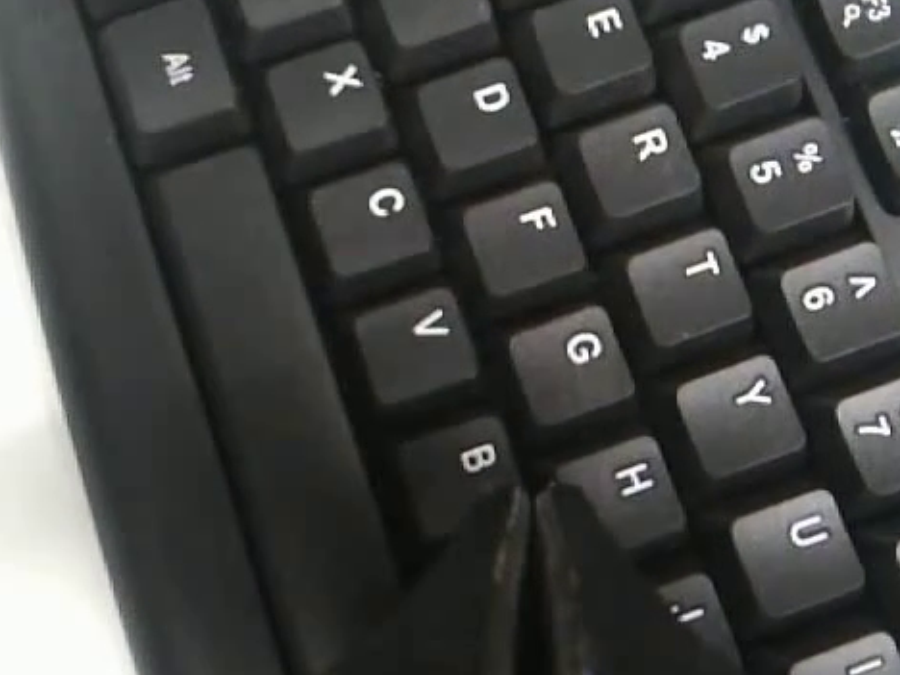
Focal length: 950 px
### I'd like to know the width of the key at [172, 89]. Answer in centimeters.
Maybe 1.6 cm.

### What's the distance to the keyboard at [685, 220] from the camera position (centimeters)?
It's roughly 13.3 cm from the lens.

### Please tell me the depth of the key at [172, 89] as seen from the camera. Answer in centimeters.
Estimated at 13.4 cm.

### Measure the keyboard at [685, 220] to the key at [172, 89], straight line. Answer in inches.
Looks like 2.9 in.

